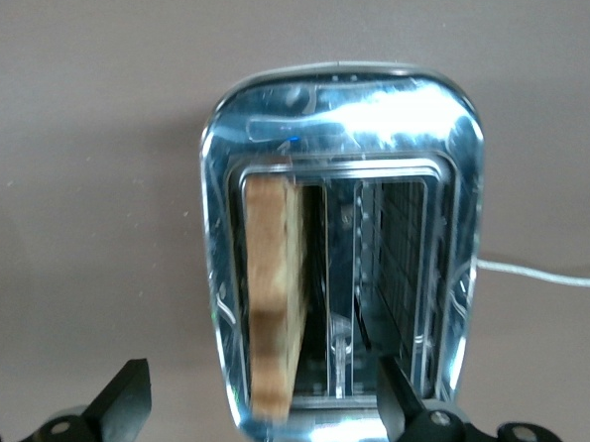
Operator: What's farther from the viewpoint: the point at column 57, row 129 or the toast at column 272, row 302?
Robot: point at column 57, row 129
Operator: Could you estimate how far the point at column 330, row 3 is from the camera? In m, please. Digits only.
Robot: 0.334
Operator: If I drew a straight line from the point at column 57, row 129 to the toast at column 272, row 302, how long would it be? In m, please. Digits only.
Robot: 0.320
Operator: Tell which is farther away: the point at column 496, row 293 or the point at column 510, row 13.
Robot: point at column 496, row 293
